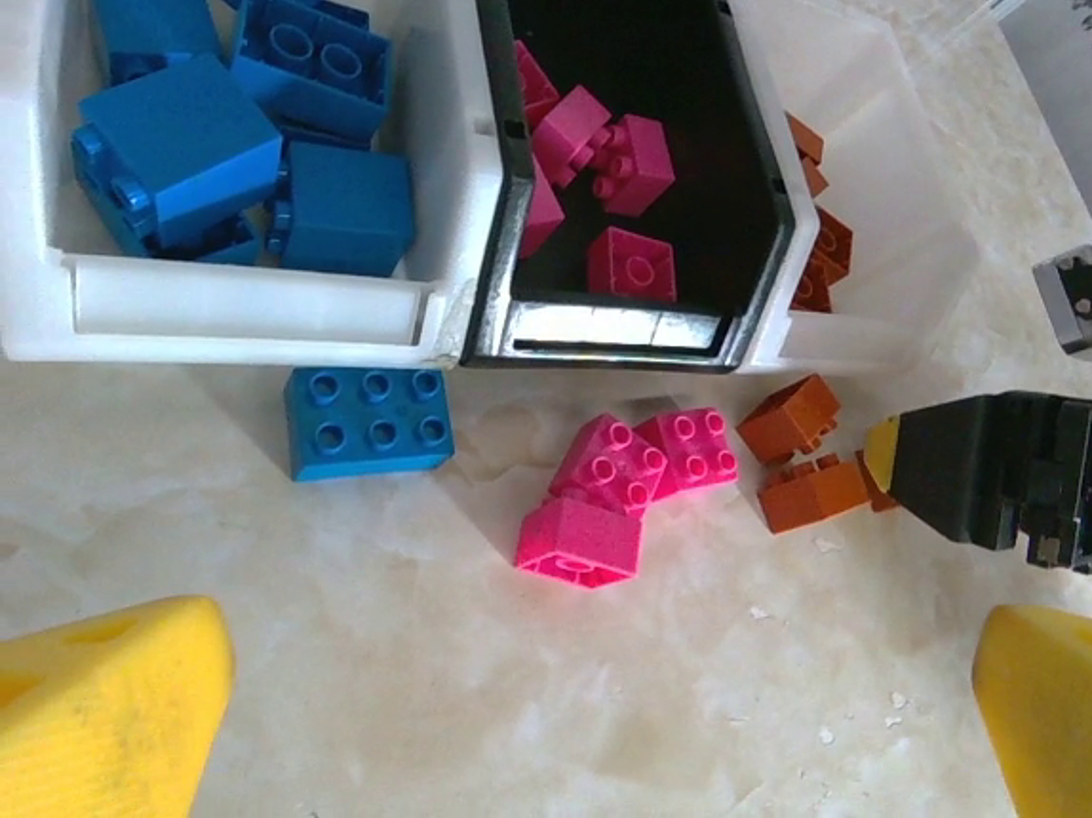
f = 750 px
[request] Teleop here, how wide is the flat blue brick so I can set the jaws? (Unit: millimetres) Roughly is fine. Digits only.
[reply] 32
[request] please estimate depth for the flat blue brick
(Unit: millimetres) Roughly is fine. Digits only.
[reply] 234
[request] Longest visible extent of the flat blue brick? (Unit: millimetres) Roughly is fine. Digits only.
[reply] 49
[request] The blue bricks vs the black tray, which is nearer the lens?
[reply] blue bricks
